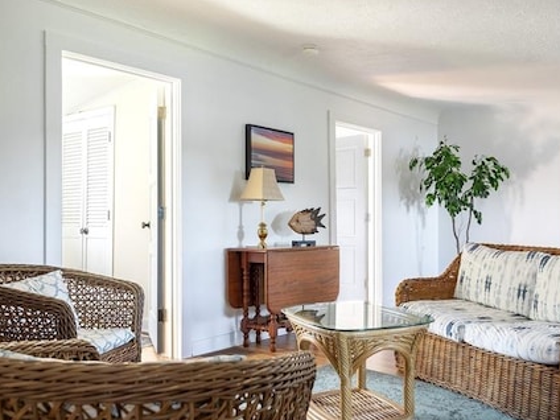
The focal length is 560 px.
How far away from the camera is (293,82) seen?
4.54 m

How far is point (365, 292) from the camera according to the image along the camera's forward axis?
18.2 feet

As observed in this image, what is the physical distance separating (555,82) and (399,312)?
3.44 metres

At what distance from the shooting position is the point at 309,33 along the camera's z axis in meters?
3.70

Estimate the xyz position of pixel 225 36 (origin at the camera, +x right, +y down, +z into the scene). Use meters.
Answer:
(-0.36, -1.14, 3.74)

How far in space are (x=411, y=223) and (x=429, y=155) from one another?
2.86 ft

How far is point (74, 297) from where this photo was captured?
273 cm

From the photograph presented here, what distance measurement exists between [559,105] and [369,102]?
6.95ft

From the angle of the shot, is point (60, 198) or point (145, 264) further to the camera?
point (145, 264)

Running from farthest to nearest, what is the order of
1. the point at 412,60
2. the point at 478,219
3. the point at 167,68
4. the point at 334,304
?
the point at 478,219
the point at 412,60
the point at 167,68
the point at 334,304

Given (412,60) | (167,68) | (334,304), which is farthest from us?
(412,60)

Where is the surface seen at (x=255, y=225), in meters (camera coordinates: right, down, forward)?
(-0.18, 0.11, 4.21)

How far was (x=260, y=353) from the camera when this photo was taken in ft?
12.2

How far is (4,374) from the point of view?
2.97 ft

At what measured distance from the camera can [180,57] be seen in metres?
3.66

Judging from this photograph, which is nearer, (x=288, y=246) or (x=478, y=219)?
(x=288, y=246)

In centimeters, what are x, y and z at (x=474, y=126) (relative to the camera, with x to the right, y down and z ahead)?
(223, -96, 642)

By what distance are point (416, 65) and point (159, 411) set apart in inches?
160

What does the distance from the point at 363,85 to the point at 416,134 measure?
4.49 feet

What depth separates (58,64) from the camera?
119 inches

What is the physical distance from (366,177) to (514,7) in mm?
2575

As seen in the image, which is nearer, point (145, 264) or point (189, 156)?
point (189, 156)

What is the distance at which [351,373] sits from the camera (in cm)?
216
